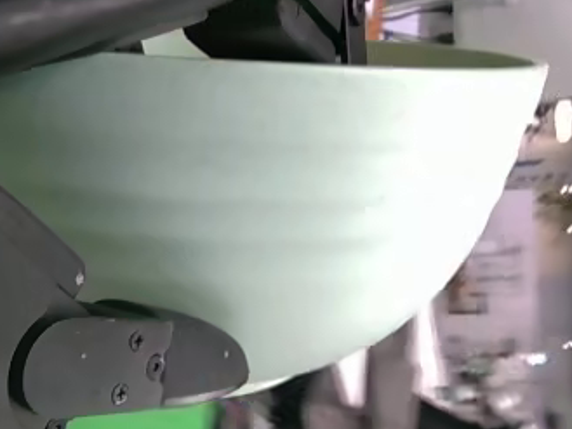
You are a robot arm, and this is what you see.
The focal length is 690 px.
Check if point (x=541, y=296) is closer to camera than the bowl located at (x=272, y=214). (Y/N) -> N.
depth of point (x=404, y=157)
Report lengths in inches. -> Approximately 4.4 in.
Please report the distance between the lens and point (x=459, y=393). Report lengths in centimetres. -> Approximately 225.6 cm.
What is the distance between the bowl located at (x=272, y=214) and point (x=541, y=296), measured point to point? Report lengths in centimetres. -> Approximately 583.0 cm.
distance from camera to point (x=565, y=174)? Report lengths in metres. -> Approximately 5.433 m.
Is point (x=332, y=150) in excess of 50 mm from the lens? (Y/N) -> Y.
